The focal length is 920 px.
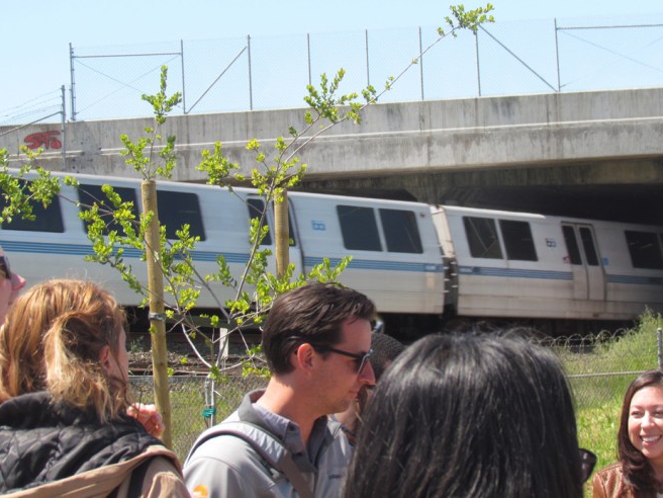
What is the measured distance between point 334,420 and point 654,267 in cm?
2009

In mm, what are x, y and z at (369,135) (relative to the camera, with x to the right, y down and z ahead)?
(832, -2494, 20072)

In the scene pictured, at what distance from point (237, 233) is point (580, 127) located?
8488 mm

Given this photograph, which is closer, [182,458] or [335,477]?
[335,477]

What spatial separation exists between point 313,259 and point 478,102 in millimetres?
6207

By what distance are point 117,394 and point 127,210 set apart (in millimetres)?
2697

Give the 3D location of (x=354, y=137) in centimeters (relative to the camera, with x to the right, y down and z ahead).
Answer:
(50, -245, 2004)

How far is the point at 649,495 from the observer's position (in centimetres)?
394

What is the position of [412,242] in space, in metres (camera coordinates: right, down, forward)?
(1.57, -0.13, 17.66)

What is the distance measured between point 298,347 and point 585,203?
2443cm

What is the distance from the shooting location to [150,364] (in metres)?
12.5

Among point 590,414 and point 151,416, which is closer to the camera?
point 151,416

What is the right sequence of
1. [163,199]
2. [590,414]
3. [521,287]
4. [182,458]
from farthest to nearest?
[521,287], [163,199], [590,414], [182,458]

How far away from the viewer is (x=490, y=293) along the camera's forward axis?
18.8 m

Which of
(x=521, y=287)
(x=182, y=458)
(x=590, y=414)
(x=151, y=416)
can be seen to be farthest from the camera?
(x=521, y=287)

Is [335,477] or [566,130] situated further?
[566,130]

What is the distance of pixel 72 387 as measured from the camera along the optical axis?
90.6 inches

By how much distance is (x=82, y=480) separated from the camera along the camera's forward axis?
2122 mm

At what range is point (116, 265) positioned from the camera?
5.06 m

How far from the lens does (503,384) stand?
171 centimetres

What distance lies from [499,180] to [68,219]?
36.4ft

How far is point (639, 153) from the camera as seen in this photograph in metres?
19.5

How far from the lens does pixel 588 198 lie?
83.9ft
